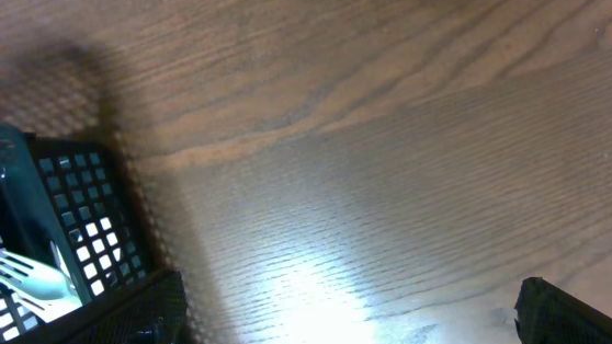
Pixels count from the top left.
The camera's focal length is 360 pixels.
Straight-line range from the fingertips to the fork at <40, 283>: 0.312 m.
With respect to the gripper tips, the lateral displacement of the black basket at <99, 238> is 0.173 m to the left.
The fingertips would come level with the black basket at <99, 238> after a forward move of 0.130 m.
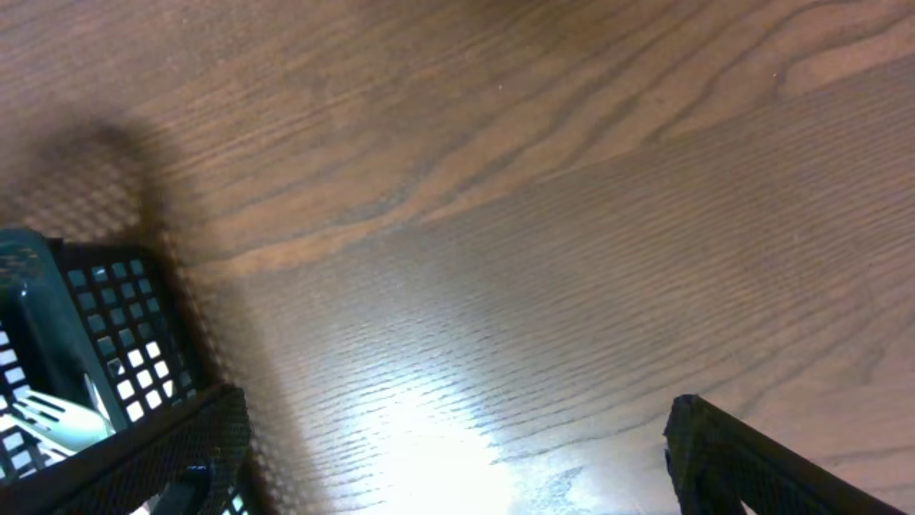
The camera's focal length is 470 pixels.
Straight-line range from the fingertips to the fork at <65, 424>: 0.315 m.
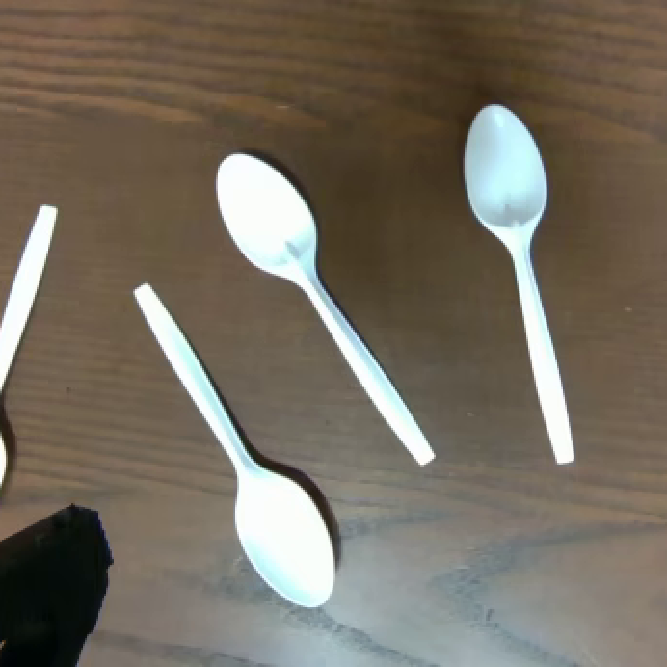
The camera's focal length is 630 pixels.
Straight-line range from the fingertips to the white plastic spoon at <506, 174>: 0.230 m.
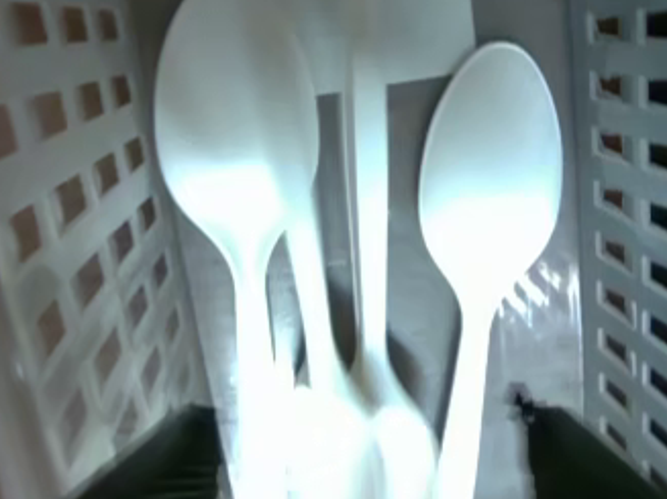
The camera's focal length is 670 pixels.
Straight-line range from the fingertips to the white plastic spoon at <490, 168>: 0.090 m.
